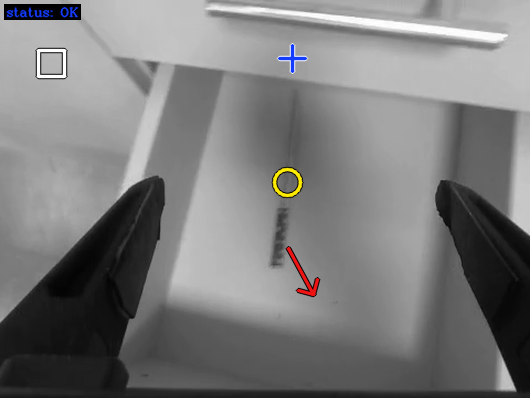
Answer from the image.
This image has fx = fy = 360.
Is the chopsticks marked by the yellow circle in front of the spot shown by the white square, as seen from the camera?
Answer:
No
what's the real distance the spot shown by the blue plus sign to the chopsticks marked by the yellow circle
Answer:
20.6 centimeters
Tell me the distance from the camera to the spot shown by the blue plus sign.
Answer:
27.9 centimeters
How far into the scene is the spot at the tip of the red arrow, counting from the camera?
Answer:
43.0 centimeters
